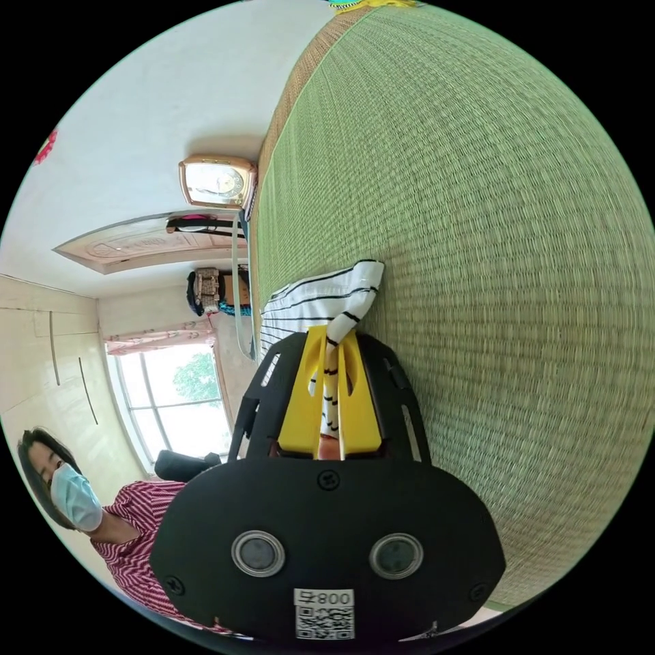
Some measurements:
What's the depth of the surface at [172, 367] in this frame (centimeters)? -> Roughly 222 centimeters
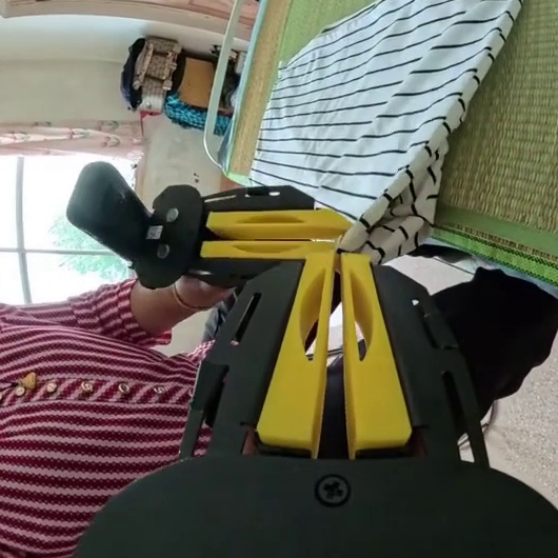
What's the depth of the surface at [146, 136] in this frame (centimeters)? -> Roughly 223 centimeters
